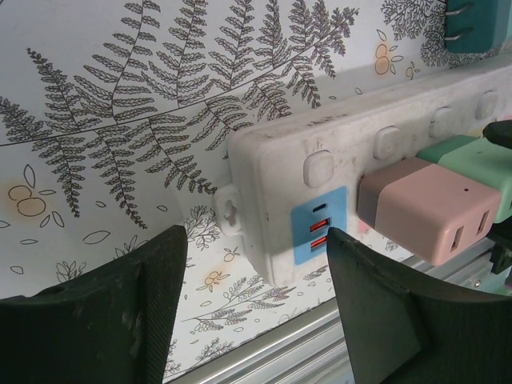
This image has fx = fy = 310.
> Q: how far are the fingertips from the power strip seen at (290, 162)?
Approximately 1.6 in
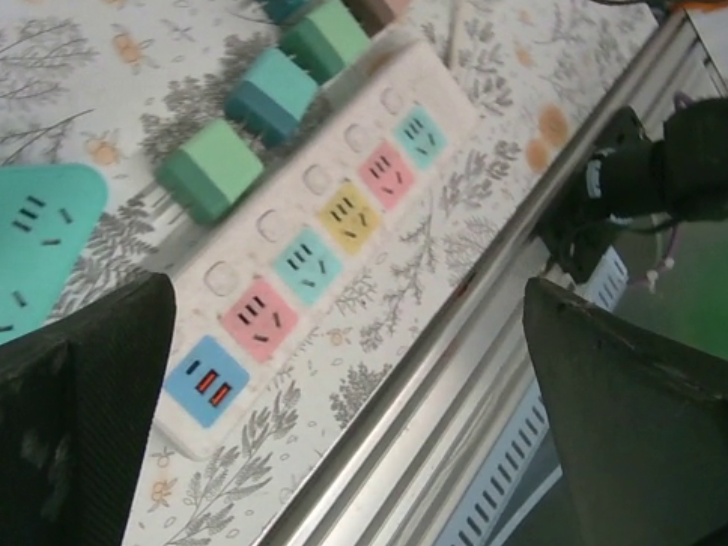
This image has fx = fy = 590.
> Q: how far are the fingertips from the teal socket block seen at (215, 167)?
Approximately 7.5 in
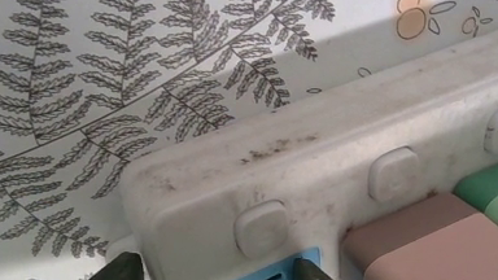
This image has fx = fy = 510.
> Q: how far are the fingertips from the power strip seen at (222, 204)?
Approximately 1.1 in
